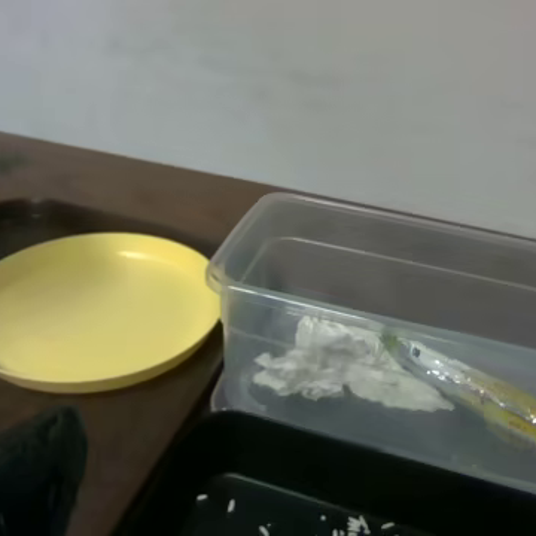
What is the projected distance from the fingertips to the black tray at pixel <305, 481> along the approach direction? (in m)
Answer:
0.114 meters
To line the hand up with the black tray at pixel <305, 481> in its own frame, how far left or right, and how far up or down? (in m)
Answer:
0.004 meters left and 0.140 meters down
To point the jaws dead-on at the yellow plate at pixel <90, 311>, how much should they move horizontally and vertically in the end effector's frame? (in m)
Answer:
0.171 meters left and 0.113 meters down
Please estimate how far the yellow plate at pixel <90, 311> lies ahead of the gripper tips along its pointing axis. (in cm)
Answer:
24.5 centimeters
